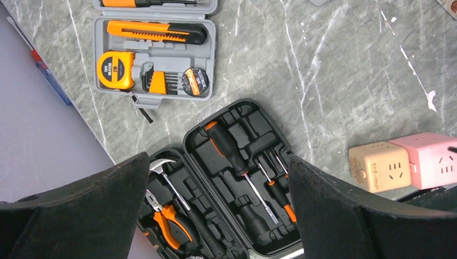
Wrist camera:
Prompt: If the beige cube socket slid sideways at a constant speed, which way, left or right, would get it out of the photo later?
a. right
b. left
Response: b

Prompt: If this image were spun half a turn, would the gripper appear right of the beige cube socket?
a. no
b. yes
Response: b

